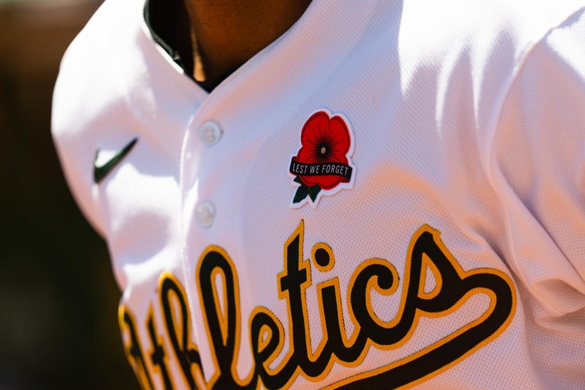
The poppy patch measures 4.5 cm across.
The distance between the lens and the poppy patch is 108.8 cm.
